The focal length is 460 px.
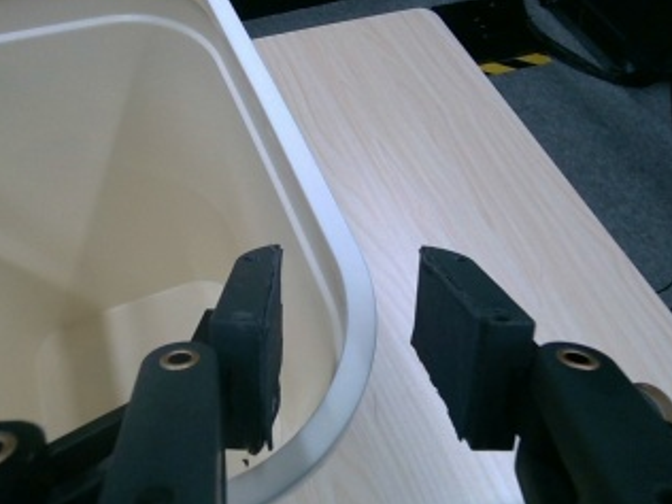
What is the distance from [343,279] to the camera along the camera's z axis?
0.104 metres

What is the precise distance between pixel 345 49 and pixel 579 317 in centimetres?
40.8

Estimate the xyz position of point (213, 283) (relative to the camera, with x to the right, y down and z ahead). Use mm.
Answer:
(-94, 25, 350)

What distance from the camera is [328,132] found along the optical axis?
0.514 meters

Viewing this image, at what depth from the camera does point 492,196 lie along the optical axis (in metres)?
0.500

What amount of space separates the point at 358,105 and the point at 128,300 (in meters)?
0.343

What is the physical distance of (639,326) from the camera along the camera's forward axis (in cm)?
44.7

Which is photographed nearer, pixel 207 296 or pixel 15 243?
pixel 15 243

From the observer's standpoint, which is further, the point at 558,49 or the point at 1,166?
the point at 558,49

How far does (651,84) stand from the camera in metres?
1.599

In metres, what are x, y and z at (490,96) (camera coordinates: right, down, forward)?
(0.187, -0.190, 0.574)

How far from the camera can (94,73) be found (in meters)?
0.178

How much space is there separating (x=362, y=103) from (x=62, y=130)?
40.0 cm

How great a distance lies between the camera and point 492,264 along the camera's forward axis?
459mm

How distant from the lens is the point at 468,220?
482 millimetres

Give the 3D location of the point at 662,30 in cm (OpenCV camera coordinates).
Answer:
(96.8, -65.8, 142.4)

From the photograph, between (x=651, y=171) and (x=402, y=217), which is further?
(x=651, y=171)

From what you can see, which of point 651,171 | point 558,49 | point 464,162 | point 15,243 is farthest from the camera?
point 558,49

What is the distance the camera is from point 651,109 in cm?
155.1

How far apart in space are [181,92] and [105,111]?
0.121 feet

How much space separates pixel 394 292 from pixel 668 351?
0.843 feet

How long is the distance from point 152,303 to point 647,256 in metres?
1.346

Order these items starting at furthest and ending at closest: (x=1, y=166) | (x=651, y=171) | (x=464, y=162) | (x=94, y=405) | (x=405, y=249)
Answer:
(x=651, y=171) → (x=464, y=162) → (x=405, y=249) → (x=94, y=405) → (x=1, y=166)
